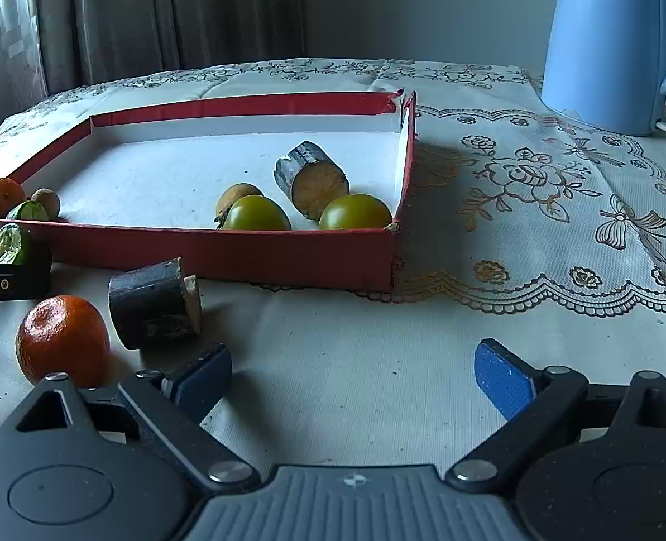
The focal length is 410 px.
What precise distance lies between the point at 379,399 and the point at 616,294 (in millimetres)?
133

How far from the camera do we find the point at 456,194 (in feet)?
0.844

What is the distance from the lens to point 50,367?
0.133 metres

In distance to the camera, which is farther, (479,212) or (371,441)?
(479,212)

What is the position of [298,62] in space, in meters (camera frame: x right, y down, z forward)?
(-0.054, -0.311, 0.575)

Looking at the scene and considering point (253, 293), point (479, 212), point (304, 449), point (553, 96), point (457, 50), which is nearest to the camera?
point (304, 449)

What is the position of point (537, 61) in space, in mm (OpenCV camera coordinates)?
(541, -554, 917)

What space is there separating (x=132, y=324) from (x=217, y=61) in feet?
3.497

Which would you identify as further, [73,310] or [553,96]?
[553,96]

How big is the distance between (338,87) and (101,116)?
268 mm

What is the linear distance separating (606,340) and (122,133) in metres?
0.421

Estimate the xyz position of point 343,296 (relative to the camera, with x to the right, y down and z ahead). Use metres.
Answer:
(0.005, 0.012, 0.192)

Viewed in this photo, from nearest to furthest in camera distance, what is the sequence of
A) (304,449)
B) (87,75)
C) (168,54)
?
(304,449), (87,75), (168,54)

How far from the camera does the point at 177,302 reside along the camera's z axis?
0.521 ft

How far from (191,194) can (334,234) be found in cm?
14.6

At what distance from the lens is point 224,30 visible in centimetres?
102.9

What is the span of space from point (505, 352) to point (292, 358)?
0.275ft

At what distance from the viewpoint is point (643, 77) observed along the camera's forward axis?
30.7 centimetres

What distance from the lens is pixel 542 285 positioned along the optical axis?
0.188m

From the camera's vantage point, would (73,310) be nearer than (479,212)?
Yes

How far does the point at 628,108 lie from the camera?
331 millimetres

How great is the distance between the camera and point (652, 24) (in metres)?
0.272

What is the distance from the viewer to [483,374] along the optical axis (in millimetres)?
142
